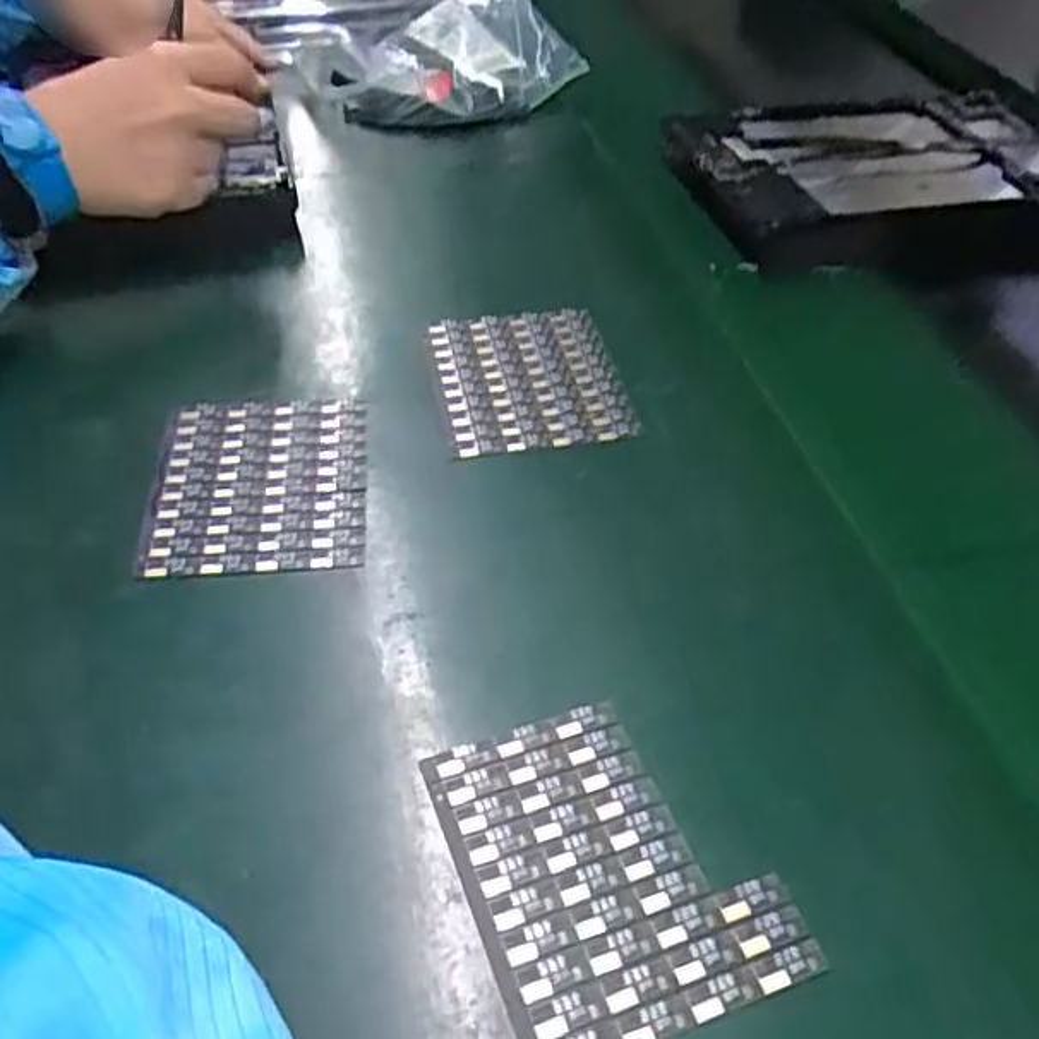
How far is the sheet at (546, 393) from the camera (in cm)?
46.3
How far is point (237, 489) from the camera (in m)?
0.404
